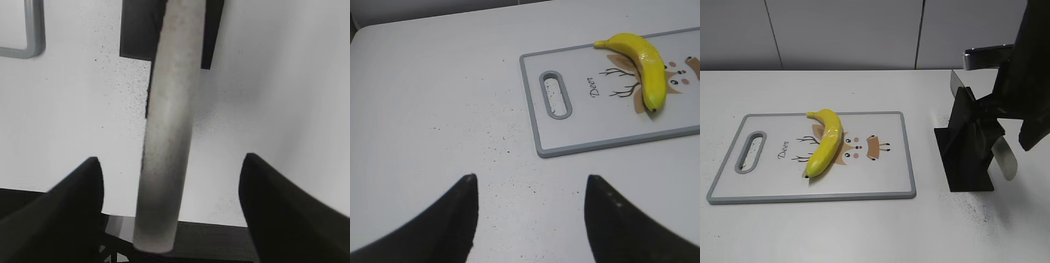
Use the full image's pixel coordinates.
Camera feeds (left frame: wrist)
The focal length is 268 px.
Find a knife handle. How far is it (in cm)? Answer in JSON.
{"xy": [167, 126], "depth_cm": 9.9}
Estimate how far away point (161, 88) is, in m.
0.096
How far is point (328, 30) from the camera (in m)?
0.227
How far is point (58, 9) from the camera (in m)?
0.214
